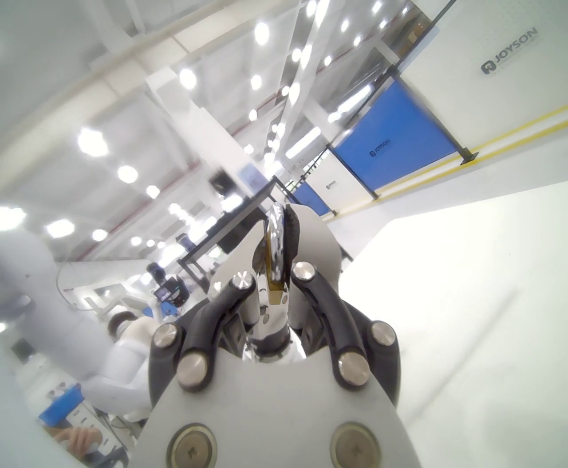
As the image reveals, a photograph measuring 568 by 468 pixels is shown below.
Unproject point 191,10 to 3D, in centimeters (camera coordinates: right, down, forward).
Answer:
(-107.7, -257.8, 239.8)

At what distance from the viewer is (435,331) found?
29.1 cm

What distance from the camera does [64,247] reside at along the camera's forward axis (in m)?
3.71

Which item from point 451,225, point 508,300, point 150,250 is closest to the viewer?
point 508,300

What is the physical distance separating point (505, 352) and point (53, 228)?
4.98 meters

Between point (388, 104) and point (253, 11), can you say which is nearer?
point (388, 104)

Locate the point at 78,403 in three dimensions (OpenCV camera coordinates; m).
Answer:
(-2.294, 2.032, 2.144)

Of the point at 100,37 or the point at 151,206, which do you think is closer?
the point at 100,37

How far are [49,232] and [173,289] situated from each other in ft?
10.52

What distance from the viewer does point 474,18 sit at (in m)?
1.28

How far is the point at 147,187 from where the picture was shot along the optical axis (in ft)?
13.90

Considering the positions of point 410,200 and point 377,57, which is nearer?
point 410,200

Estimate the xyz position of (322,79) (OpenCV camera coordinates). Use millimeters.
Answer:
(998, -3479, 5038)

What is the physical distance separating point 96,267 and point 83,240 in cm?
89.3

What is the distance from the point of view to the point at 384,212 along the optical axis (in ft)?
8.93

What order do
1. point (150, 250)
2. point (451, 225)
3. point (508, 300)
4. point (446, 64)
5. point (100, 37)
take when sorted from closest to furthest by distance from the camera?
point (508, 300) → point (451, 225) → point (446, 64) → point (100, 37) → point (150, 250)

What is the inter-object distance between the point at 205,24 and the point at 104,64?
127.3 cm

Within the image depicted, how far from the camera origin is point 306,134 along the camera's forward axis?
5861mm

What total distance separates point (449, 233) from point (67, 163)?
4000mm

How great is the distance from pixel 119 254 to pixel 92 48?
14.795 ft

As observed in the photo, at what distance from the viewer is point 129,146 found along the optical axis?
10.621 feet

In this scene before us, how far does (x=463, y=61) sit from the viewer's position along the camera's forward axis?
151.5 centimetres

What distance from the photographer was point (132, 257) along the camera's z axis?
18.194 feet
